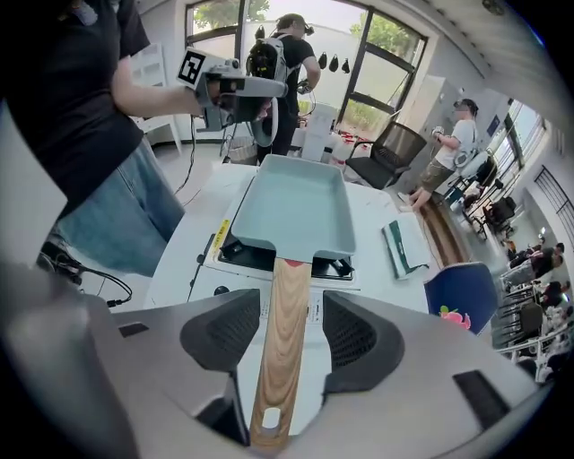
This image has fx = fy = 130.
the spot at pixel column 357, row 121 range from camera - 78.7 inches
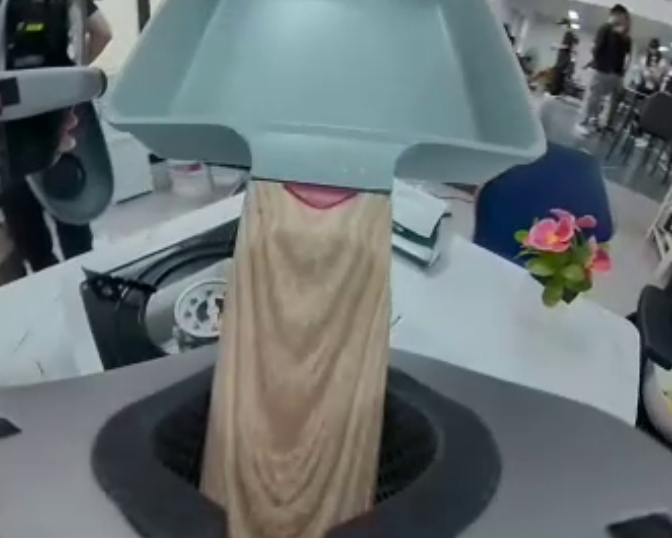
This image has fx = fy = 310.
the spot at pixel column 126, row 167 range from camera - 66.7 inches
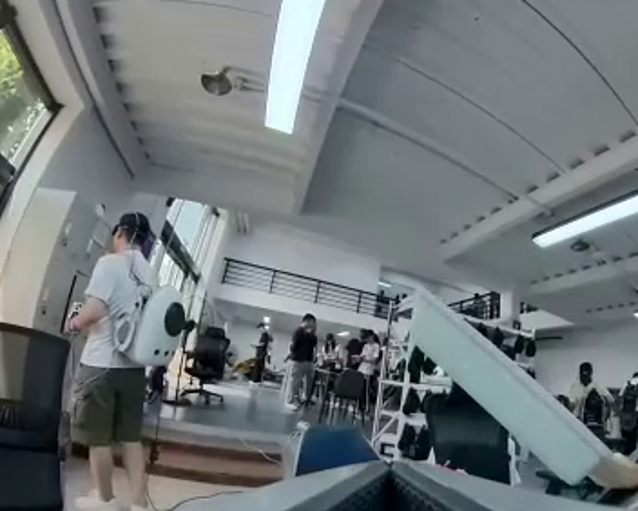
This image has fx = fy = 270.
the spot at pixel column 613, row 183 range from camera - 62.6 inches
